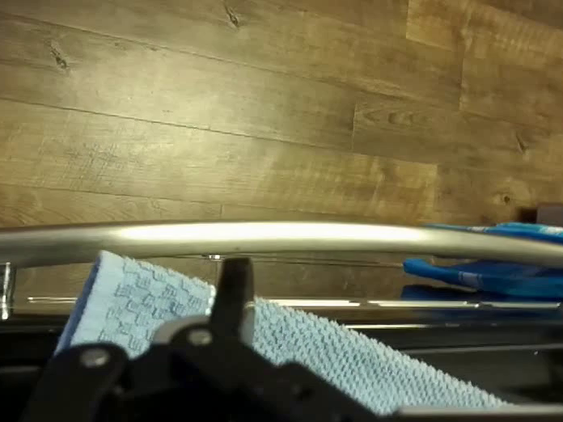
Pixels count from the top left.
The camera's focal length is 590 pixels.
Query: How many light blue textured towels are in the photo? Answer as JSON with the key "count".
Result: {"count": 1}
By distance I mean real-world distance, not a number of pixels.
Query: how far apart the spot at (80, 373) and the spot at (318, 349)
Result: About 231 mm apart.
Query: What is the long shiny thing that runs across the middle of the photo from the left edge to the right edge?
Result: It is a metal bar that looks like a handle.
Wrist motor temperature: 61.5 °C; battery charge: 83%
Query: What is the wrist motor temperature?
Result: 61.5 °C
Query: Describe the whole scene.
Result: The camera looks down past a shiny metal bar at a wood-look plank floor. A light blue textured towel lies below the bar, with dark gripper parts in front of it. Something bright blue is partly visible at the right.
